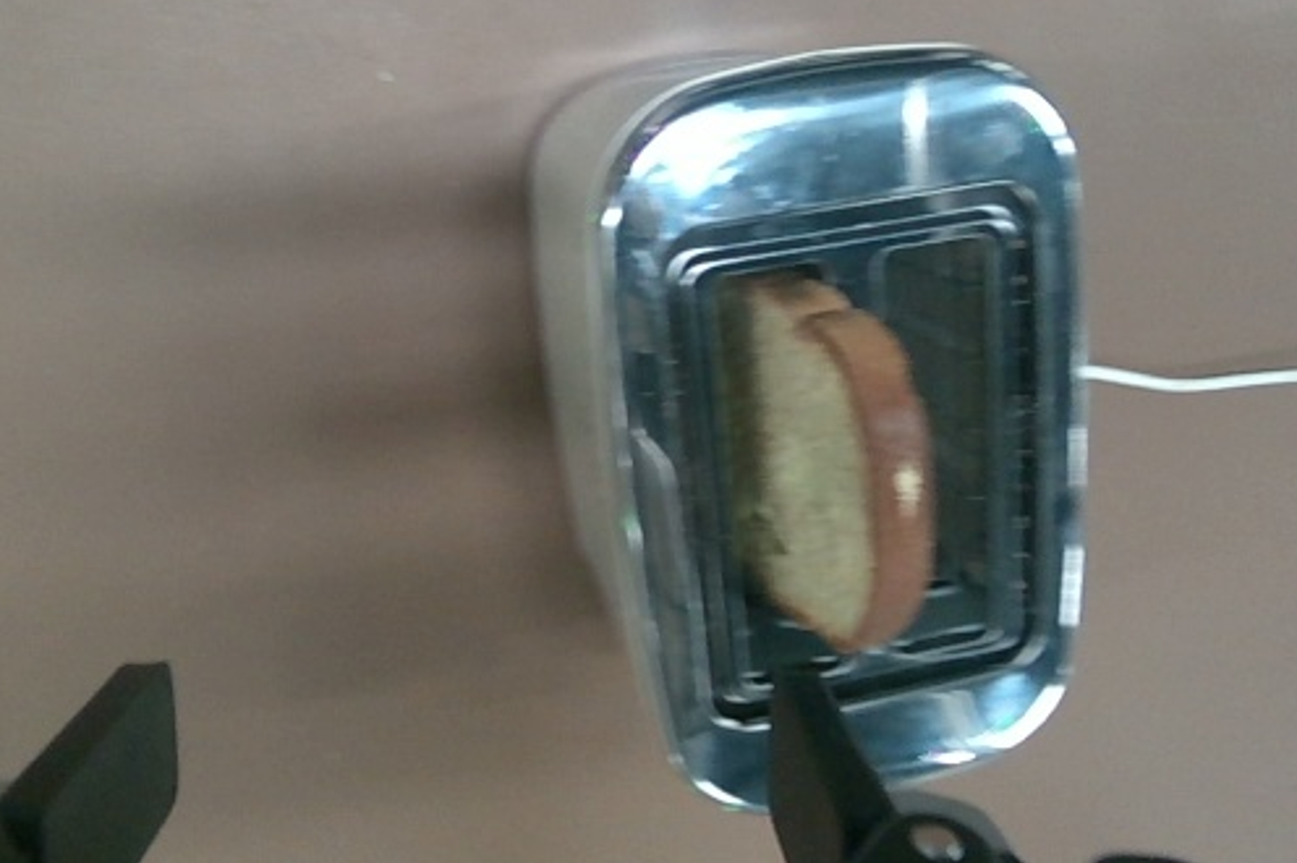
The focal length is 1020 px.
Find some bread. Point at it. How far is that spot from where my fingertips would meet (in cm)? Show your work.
Where the fingertips would meet: pixel (483, 694), depth ≈ 16.4 cm
Bread: pixel (832, 453), depth ≈ 27.8 cm
Forward = object depth − fingertip depth = 27.8 − 16.4 = 11.4 cm
Right of the fingertips ≈ 8.8 cm
Down from the fingertips ≈ -2.5 cm
Total distance = √(forward² + right² + down²) = √(11.4² + 8.8² + (-2.5)²) = 14.6 cm
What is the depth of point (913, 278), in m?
0.319
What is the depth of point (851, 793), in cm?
11.5
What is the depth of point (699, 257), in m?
0.294
